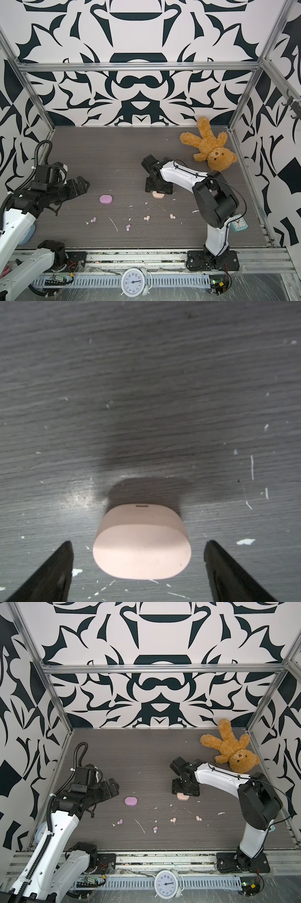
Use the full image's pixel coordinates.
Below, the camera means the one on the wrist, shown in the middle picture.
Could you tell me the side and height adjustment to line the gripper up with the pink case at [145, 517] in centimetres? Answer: Right: 0.3 centimetres / up: 1.0 centimetres
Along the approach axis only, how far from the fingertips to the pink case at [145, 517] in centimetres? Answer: Approx. 1.2 centimetres
